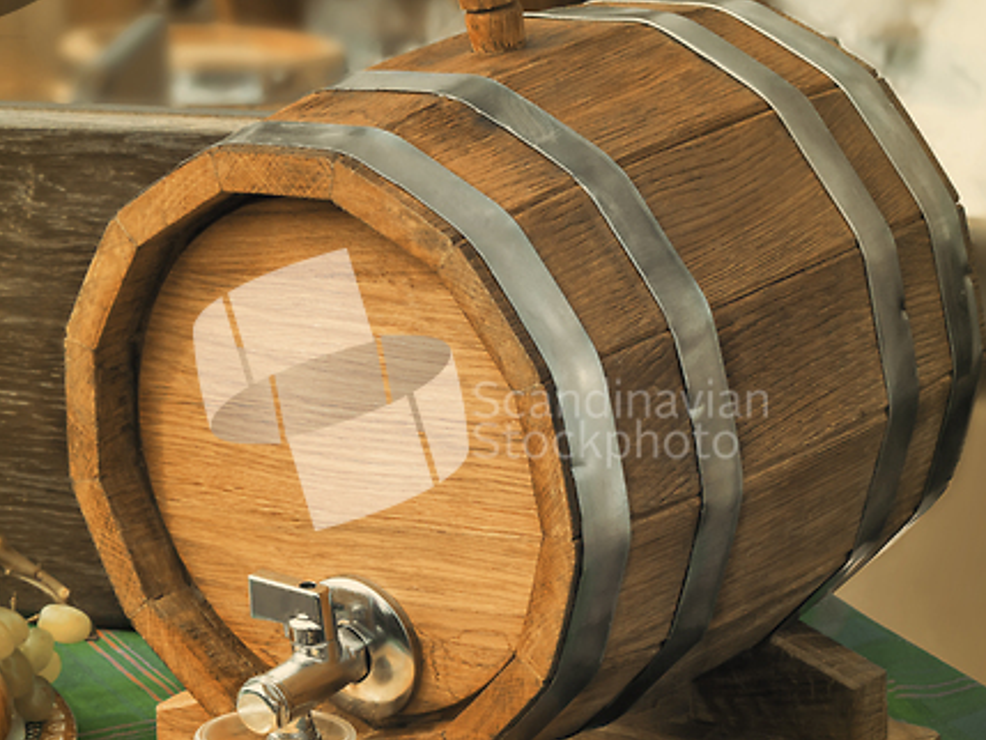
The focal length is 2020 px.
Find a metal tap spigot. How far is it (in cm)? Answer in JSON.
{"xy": [327, 658], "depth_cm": 85.1}
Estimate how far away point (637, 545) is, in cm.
80.5
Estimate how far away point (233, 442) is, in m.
0.913
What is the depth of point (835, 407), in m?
0.883
